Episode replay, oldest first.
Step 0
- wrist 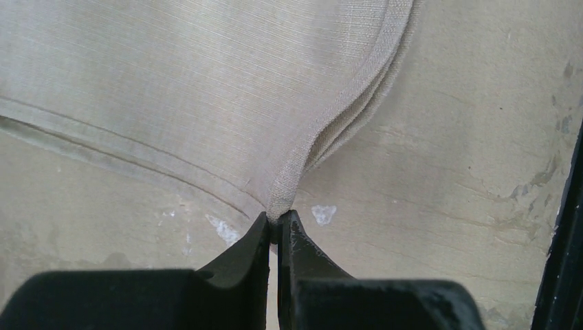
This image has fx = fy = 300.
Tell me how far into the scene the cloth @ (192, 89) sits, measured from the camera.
7.2 inches

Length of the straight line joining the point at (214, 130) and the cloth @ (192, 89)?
1.1 inches

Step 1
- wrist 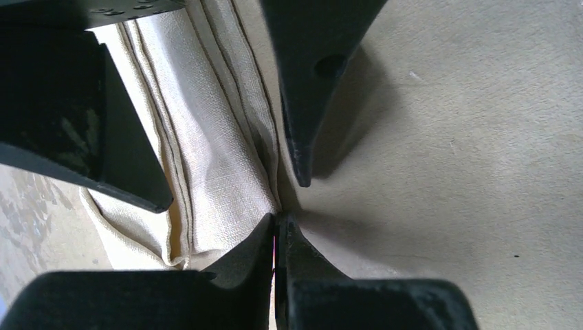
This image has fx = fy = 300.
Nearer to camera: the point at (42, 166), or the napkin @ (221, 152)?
The point at (42, 166)

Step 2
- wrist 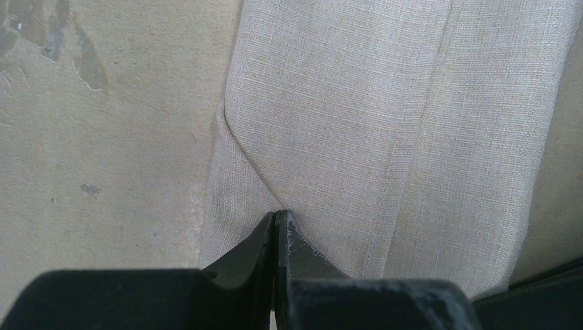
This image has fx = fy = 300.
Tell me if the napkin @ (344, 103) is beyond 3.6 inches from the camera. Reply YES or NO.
YES

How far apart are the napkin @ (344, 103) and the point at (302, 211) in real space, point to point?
2.3 inches

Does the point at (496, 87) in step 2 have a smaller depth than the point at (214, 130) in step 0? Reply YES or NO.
YES

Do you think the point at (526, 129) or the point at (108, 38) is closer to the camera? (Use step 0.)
The point at (108, 38)

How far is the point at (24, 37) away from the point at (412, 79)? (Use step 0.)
9.2 inches

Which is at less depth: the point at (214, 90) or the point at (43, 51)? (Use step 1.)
The point at (43, 51)

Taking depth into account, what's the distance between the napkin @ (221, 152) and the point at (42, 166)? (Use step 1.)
3.0 inches

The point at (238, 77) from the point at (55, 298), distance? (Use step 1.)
5.0 inches

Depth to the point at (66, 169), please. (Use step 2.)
6.1 inches

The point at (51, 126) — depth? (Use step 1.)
3.3 inches

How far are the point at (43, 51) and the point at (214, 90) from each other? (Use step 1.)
2.7 inches

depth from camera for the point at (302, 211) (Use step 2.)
6.0 inches

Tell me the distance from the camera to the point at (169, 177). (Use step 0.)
7.7 inches

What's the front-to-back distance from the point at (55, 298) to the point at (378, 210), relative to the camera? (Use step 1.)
3.8 inches

